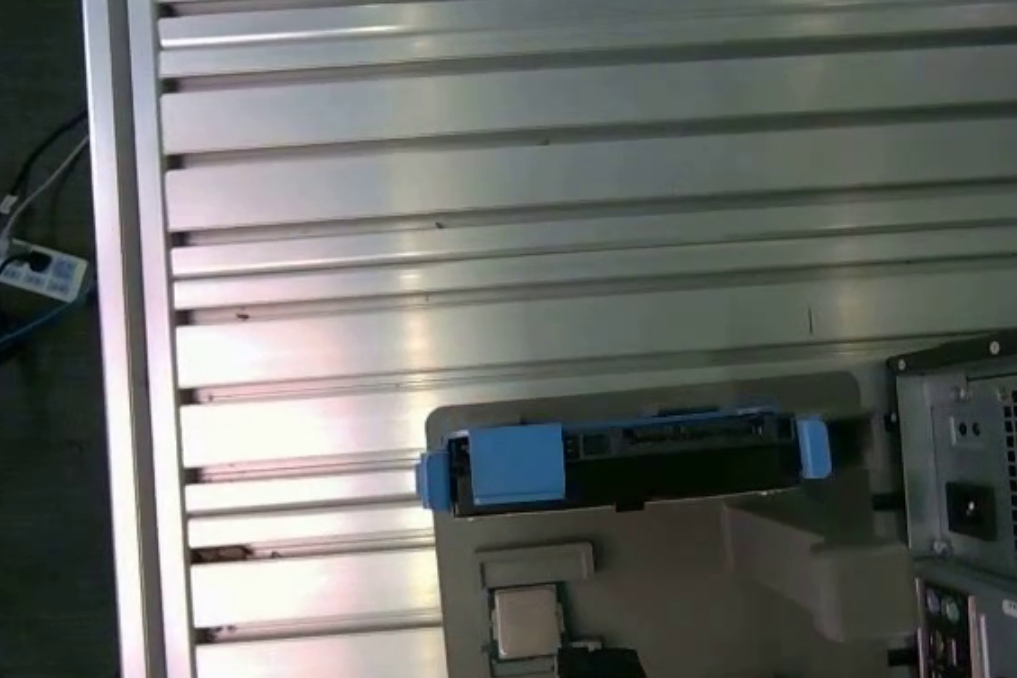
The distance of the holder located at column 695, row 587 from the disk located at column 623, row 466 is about 17.0 centimetres.
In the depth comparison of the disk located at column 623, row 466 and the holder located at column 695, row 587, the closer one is the disk.
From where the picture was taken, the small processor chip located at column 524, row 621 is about 33.9 centimetres away.
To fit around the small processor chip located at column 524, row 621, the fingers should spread 3.3 centimetres.
